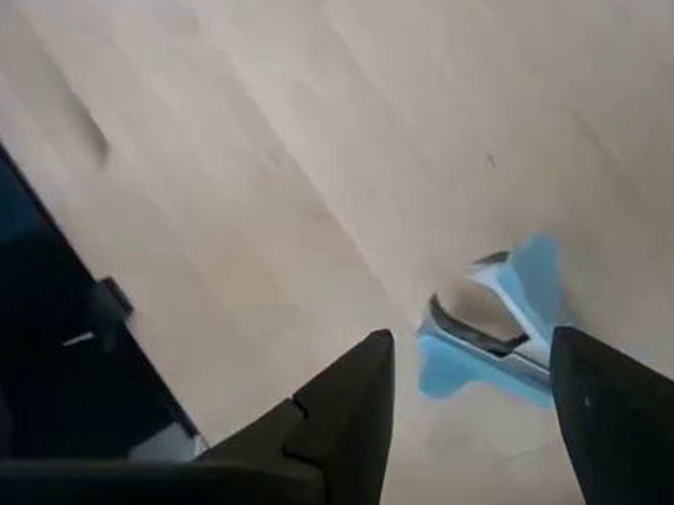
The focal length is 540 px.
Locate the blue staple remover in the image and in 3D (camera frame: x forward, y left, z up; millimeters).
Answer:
(539,285), at (150, -58, -9)

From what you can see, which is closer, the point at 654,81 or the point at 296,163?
the point at 654,81

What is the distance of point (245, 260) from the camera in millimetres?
248

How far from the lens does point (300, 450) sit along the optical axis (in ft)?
0.201

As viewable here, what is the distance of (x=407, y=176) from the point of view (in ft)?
0.589

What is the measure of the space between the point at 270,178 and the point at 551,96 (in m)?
0.116

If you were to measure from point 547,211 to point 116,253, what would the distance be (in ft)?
0.800

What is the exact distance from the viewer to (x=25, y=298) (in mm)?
377

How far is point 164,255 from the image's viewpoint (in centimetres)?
28.7

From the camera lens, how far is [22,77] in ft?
1.015

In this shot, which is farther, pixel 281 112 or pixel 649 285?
pixel 281 112

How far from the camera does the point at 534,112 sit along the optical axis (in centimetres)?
14.6

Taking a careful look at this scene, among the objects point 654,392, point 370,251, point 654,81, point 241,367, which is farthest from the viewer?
point 241,367

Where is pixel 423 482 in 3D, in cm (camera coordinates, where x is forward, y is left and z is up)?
(22.8, -3.7, -9.9)

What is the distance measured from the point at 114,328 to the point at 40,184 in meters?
0.093

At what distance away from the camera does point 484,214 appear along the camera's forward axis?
0.166 metres

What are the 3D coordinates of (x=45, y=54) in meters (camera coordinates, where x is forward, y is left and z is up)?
(0.287, 0.140, 0.096)

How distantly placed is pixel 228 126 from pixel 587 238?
0.477 feet
